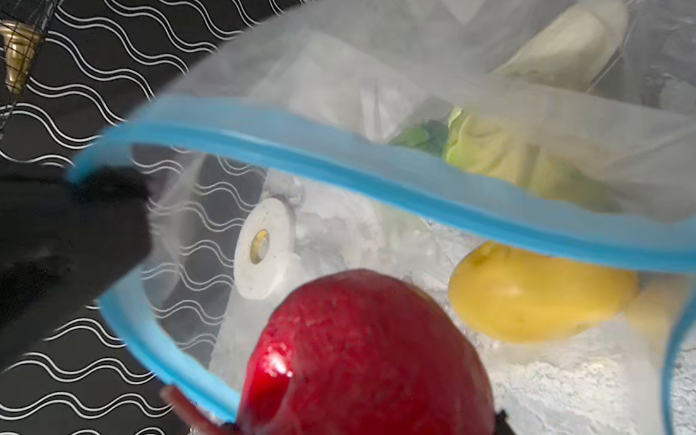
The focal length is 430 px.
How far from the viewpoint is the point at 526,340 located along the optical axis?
0.217m

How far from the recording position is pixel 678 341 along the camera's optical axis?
0.713ft

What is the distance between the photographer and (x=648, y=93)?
259 mm

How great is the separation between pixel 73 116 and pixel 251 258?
0.257 m

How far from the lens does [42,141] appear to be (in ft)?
1.591

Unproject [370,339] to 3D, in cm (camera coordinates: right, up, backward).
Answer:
(0.4, -2.2, -8.1)

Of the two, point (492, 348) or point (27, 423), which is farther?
point (27, 423)

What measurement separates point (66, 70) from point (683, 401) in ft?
2.028

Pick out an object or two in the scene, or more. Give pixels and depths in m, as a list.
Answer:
- red fruit (366, 411): 0.075 m

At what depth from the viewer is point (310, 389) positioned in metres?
0.079

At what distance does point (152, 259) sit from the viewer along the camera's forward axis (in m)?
0.097

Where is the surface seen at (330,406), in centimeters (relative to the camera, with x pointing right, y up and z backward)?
(-0.3, -3.1, -7.6)

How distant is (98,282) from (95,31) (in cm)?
53.5

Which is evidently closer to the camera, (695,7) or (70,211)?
(70,211)

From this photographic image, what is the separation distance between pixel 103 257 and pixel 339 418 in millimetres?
55

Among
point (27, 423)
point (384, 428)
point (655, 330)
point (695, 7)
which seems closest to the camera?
point (384, 428)

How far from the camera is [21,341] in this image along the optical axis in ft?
0.274

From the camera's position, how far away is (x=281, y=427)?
7.8 cm
